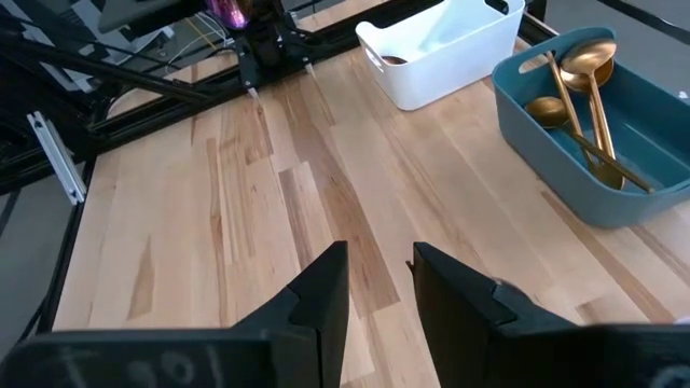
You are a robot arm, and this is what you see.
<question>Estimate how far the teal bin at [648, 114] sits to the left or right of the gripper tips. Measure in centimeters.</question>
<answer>Estimate: 29.2 centimeters right.</answer>
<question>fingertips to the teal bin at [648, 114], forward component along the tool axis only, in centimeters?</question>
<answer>About 26.5 centimeters, forward only.</answer>
